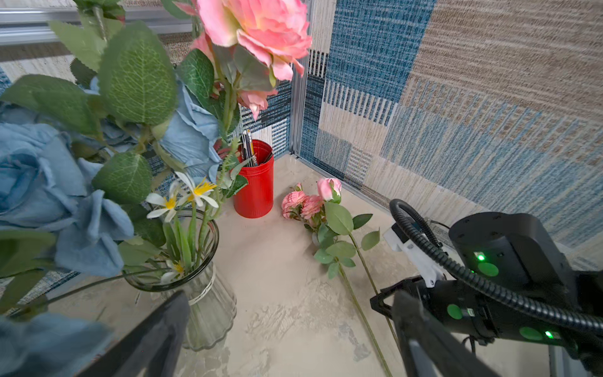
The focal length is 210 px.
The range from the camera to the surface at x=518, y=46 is 0.335 m.
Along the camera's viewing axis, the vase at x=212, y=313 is 0.300 m out.
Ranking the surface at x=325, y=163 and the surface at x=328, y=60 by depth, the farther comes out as the surface at x=325, y=163.
